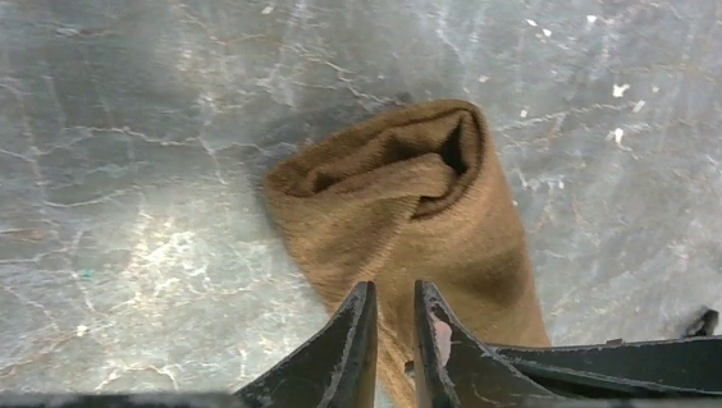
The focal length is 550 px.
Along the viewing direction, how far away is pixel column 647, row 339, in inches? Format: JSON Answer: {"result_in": 15.7}
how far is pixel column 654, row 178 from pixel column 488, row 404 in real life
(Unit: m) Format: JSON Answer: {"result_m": 0.287}
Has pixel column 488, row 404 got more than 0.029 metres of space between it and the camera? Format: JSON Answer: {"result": true}
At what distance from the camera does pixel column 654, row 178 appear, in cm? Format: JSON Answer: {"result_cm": 30.8}
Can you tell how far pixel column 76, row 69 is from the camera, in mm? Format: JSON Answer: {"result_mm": 137}
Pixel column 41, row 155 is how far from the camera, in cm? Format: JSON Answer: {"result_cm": 14.1}
